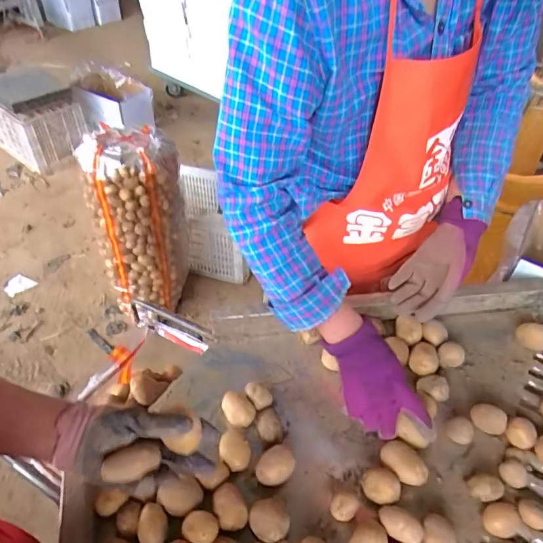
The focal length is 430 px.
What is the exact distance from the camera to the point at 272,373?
666mm

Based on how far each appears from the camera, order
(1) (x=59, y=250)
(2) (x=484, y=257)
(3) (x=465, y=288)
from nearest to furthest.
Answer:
(3) (x=465, y=288) → (2) (x=484, y=257) → (1) (x=59, y=250)

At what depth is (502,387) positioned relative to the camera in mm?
646

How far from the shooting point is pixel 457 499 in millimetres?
524

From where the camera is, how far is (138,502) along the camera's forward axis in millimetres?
506

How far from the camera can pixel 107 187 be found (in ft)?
4.169

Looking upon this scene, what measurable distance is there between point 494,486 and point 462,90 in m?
0.475

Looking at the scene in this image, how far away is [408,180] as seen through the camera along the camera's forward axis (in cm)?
60.0

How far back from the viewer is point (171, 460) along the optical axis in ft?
1.638

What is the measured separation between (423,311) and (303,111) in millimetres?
352

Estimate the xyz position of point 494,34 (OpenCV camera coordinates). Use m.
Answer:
(0.291, -0.309, 0.562)

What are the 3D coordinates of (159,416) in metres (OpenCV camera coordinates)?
(-0.117, 0.151, 0.451)

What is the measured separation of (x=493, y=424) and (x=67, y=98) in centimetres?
275.3

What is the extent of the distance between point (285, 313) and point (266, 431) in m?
0.161

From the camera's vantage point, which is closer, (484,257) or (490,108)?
(490,108)

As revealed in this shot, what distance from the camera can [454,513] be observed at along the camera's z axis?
0.520 metres

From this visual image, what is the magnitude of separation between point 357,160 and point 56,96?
8.123ft

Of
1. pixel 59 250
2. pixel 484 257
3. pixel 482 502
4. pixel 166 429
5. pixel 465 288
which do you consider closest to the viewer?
pixel 166 429

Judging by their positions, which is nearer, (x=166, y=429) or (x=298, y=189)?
(x=166, y=429)

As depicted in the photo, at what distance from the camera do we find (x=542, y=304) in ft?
2.380

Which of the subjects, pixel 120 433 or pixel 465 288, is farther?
pixel 465 288

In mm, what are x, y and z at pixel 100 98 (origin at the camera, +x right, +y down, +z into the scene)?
(-1033, -1049, 2609)

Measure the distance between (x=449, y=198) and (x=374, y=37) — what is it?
29.2cm
